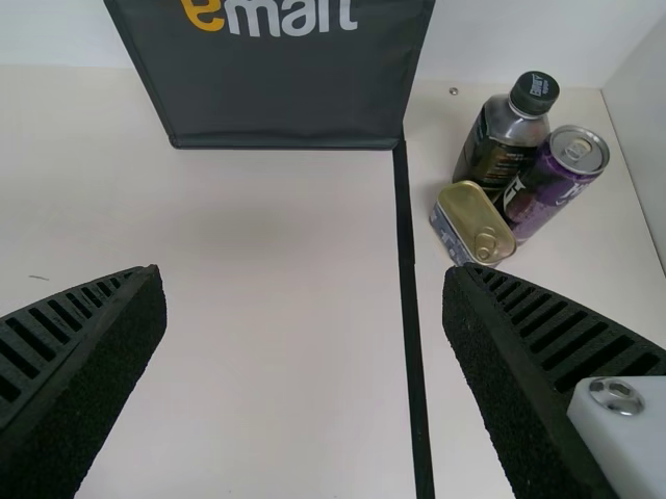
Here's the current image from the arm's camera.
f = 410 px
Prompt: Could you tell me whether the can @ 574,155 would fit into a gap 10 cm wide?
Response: Yes

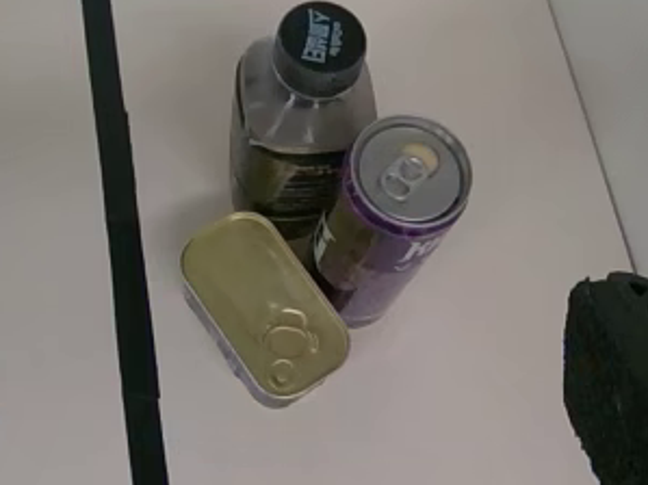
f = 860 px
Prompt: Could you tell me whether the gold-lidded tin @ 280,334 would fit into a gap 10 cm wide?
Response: Yes

